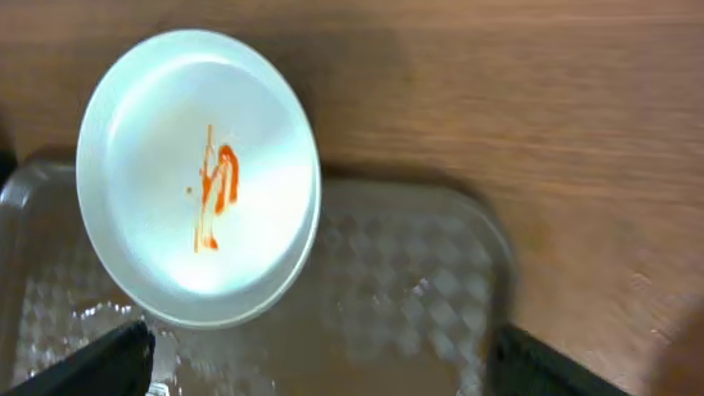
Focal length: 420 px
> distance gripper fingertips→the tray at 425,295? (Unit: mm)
163
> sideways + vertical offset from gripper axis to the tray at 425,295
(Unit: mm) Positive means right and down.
62, 85
